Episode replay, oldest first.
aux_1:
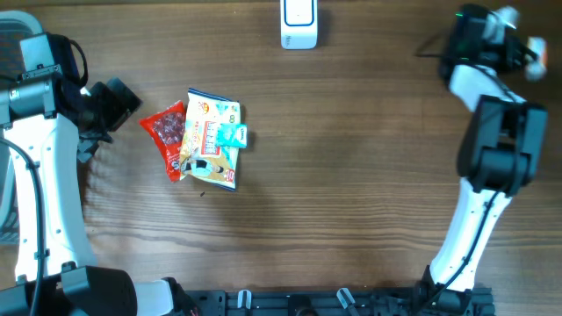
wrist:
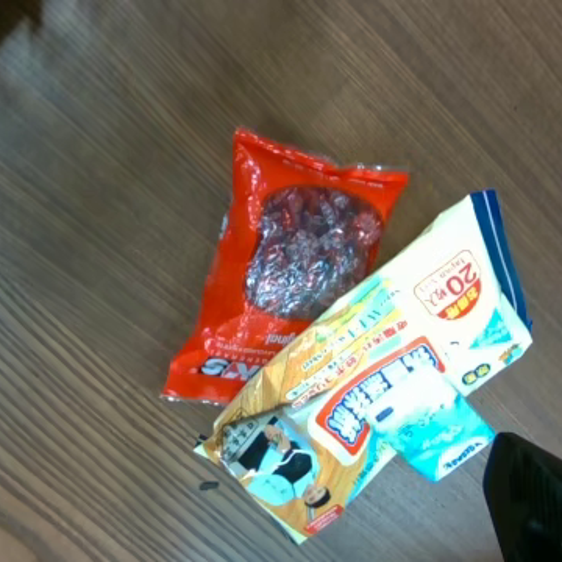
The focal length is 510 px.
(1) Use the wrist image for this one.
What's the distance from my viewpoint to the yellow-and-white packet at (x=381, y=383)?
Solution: 291 millimetres
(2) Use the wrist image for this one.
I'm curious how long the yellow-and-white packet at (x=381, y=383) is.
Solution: 203 millimetres
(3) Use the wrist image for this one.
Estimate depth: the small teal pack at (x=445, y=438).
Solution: 302 millimetres
